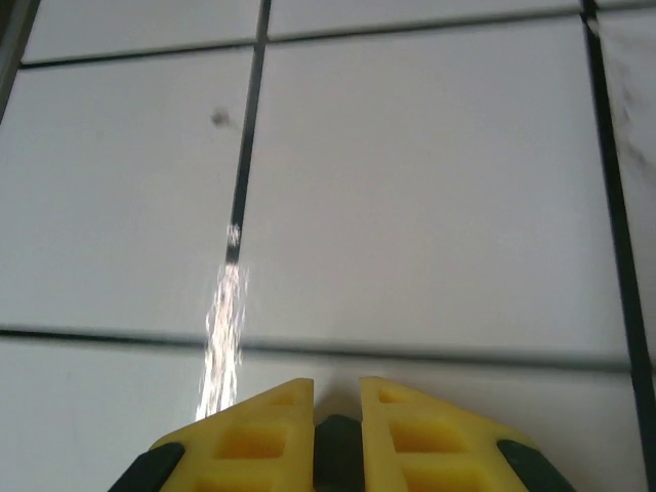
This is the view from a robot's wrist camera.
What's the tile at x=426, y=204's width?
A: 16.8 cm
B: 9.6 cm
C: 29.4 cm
B

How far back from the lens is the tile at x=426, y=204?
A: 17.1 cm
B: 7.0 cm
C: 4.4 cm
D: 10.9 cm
D

